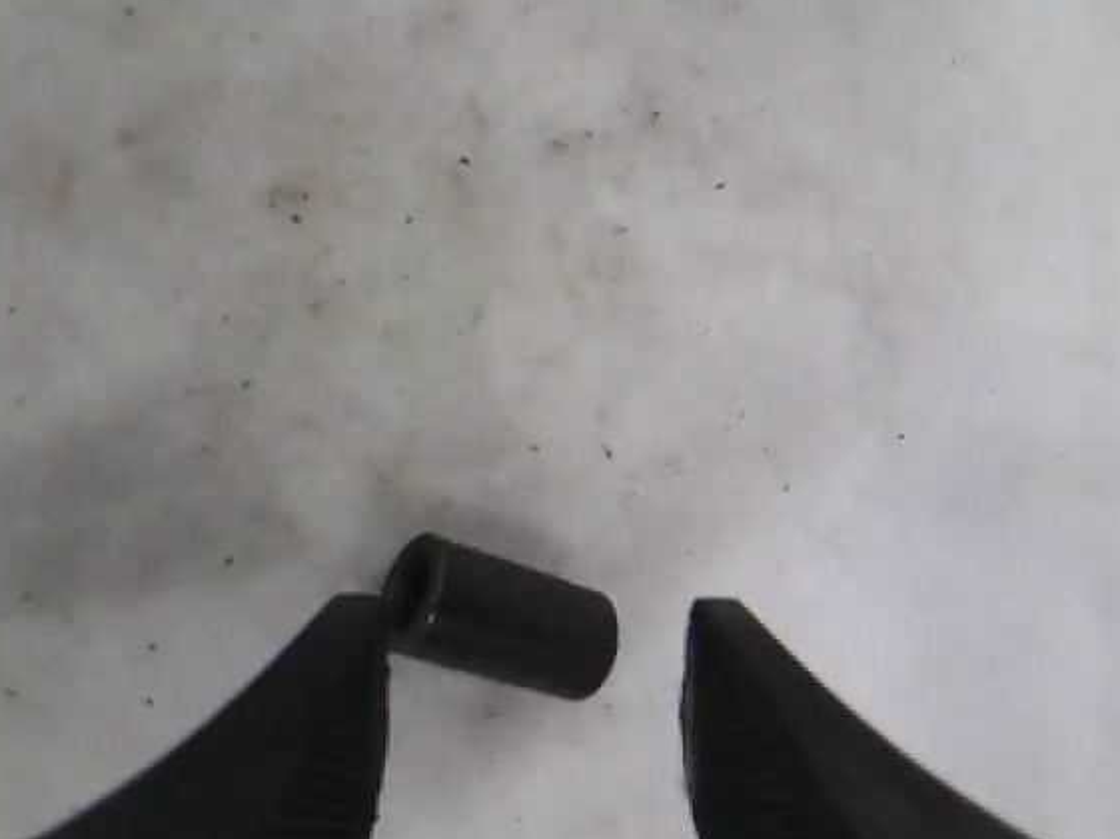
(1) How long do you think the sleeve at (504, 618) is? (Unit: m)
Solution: 0.037 metres
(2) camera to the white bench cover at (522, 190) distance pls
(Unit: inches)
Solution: 6.4 inches
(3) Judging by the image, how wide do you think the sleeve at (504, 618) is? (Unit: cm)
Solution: 1.7 centimetres
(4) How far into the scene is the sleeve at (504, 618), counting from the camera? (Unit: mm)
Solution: 144 millimetres
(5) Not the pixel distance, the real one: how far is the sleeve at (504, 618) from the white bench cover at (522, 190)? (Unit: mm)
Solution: 68 millimetres
